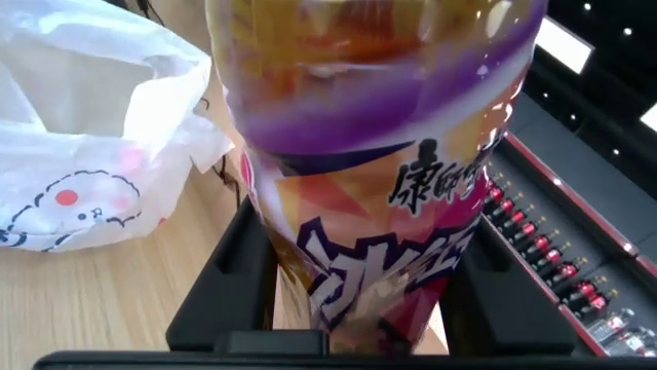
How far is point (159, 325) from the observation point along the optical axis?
0.758ft

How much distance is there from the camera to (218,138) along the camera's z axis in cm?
33.7

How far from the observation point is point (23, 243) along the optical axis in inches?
8.02

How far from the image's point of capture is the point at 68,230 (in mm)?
217
